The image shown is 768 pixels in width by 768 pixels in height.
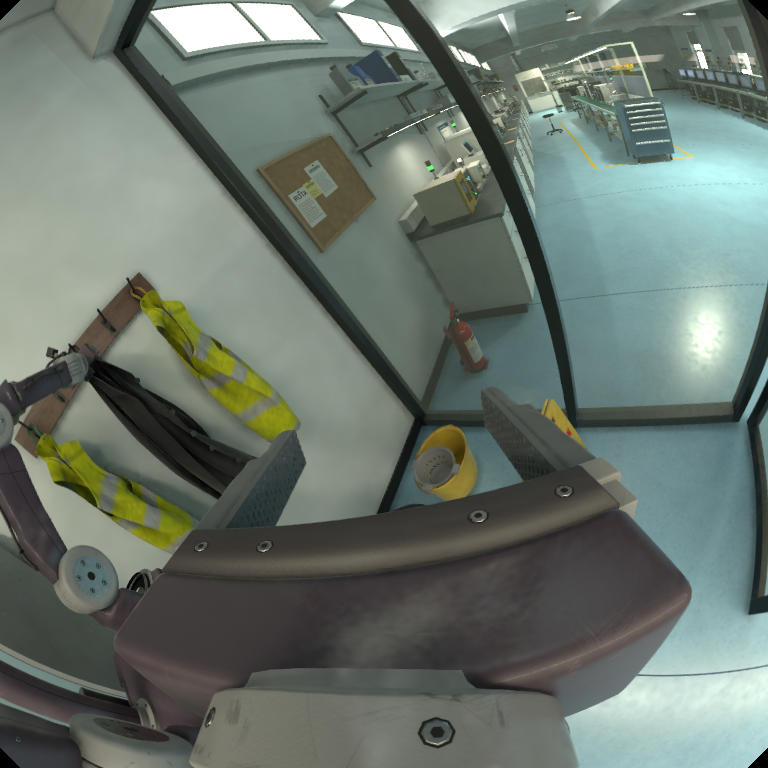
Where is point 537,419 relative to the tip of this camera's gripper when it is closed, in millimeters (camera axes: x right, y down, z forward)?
(60, -12, -63)

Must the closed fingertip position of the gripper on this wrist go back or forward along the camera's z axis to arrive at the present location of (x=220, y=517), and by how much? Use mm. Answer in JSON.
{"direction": "back", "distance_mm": 84}

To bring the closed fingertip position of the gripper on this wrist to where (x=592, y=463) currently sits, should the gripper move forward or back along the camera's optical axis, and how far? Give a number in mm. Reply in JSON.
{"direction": "back", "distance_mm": 104}

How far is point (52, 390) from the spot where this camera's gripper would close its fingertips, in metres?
0.669

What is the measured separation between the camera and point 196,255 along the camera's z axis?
1.003 m

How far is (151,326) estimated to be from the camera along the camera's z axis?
2.888 ft

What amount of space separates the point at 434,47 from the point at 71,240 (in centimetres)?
122.7

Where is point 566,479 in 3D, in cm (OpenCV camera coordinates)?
(4.3, 2.3, 6.5)

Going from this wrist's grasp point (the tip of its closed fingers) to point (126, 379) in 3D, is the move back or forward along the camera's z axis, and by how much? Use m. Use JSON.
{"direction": "forward", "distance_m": 0.545}

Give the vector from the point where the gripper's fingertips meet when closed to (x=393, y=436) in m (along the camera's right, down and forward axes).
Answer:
(0.054, 0.289, 1.712)

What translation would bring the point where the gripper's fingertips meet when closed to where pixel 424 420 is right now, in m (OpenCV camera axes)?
(0.260, 0.211, 1.869)

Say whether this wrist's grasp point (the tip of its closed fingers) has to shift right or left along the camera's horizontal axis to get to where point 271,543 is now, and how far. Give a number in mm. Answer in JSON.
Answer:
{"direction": "left", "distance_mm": 31}

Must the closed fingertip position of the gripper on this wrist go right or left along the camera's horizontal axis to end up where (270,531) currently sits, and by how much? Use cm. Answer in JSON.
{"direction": "left", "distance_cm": 3.3}

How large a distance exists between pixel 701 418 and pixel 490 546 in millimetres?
1822

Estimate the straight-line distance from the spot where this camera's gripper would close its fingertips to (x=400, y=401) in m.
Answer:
1.787

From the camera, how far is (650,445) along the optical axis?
1.173 meters

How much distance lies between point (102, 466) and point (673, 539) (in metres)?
2.195

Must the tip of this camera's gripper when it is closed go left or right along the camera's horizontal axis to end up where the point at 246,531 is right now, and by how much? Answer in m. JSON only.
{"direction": "left", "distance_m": 0.040}

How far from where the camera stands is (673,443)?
109.3cm

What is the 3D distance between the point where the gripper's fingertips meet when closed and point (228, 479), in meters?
0.942
